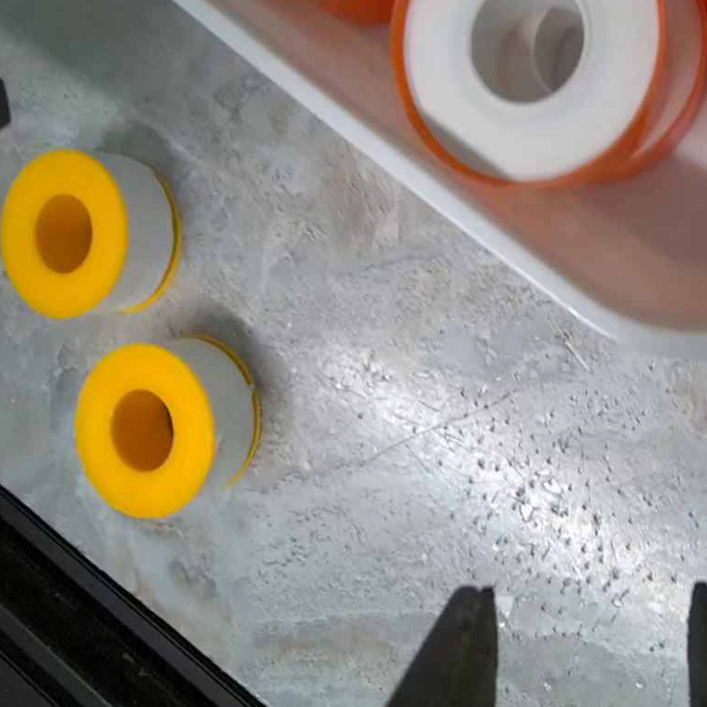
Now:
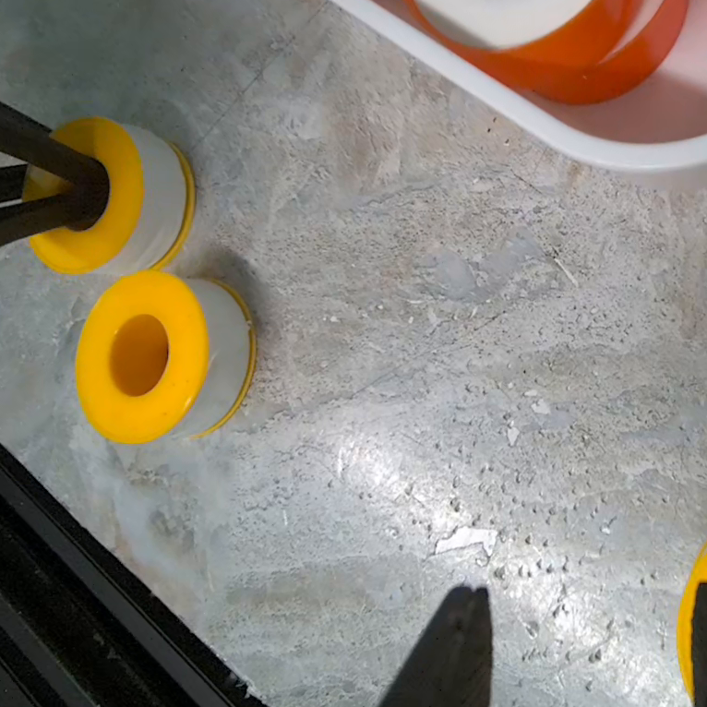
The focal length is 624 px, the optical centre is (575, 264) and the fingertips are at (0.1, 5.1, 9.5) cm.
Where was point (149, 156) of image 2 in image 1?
[131, 195]
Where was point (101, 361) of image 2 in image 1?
[103, 432]
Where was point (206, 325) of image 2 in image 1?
[209, 405]
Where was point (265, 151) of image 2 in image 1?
[250, 203]
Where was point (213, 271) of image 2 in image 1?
[207, 329]
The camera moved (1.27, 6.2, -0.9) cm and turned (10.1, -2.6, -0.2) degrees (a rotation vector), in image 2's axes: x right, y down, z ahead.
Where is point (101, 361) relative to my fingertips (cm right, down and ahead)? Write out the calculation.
In image 1: (103, 432)
Lens distortion: small
Corrected for the turn = (103, 432) rotated by (-10.1, 2.6, 0.2) degrees = (117, 547)
Shift in y = 547 - 361 = 186 px
Pixels from centre = 547 - 264 = 283 px
Depth = (focal length * move down - pixels from centre * move ahead) / shift = (624 * 6.2 - 283 * (-0.9)) / 186 = (3868.8 - (-254.7)) / 186 = 4123.5 / 186 = 22.2 cm
Right of the camera ~ -16.9 cm
Down from the camera ~ 3.2 cm
Offset = (right, down, depth) - fingertips = (-16.9, 3.2, 22.2) - (0.1, 5.1, 9.5) = (-17.0, -1.9, 12.7) cm
Between the fingers? no
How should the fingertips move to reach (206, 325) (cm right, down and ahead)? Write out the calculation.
In image 1: (209, 405)
Lens distortion: small
Corrected for the turn = (209, 405) rotated by (-10.1, 2.6, 0.2) degrees = (226, 520)
Shift in y = 520 - 325 = 195 px
Pixels from centre = 520 - 264 = 256 px
Depth = (focal length * move down - pixels from centre * move ahead) / shift = (624 * 6.2 - 256 * (-0.9)) / 195 = (3868.8 - (-230.4)) / 195 = 4099.2 / 195 = 21.0 cm
Right of the camera ~ -12.5 cm
Down from the camera ~ 1.9 cm
Offset = (right, down, depth) - fingertips = (-12.5, 1.9, 21.0) - (0.1, 5.1, 9.5) = (-12.6, -3.2, 11.5) cm
Between the fingers? no
